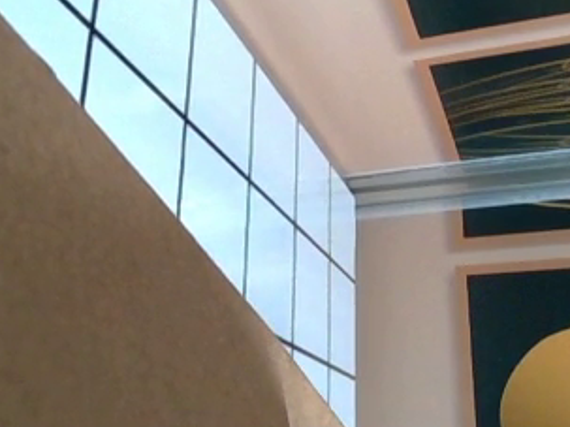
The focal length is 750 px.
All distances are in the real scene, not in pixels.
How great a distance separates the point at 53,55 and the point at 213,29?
0.185 metres

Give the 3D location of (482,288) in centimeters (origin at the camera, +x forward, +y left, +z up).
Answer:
(81.9, -21.5, -8.2)

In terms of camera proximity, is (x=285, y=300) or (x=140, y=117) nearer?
(x=140, y=117)

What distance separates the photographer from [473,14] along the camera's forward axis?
0.575 metres

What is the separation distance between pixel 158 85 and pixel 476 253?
520 millimetres

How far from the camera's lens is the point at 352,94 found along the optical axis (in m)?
0.694

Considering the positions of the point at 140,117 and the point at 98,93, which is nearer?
the point at 98,93

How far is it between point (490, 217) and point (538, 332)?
0.449 ft

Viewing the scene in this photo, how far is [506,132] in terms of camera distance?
0.766m

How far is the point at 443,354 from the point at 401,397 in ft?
0.211

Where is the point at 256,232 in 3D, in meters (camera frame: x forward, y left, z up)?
(0.533, 0.020, -0.014)

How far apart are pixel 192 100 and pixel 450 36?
254mm

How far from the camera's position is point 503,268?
0.819 metres

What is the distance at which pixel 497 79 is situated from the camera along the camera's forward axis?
66.9cm

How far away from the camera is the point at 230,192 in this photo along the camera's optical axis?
494 millimetres

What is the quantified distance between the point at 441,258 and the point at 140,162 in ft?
1.734

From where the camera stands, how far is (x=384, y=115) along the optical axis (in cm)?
73.1

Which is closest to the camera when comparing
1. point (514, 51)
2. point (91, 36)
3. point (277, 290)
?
point (91, 36)

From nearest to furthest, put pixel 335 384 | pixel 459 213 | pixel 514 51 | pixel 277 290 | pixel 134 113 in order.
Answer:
pixel 134 113, pixel 277 290, pixel 514 51, pixel 335 384, pixel 459 213

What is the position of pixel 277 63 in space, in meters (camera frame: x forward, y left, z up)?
(0.634, 0.007, 0.128)

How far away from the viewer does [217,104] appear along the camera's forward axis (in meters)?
0.487

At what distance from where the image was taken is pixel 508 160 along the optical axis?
817mm

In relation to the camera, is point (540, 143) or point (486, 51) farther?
point (540, 143)
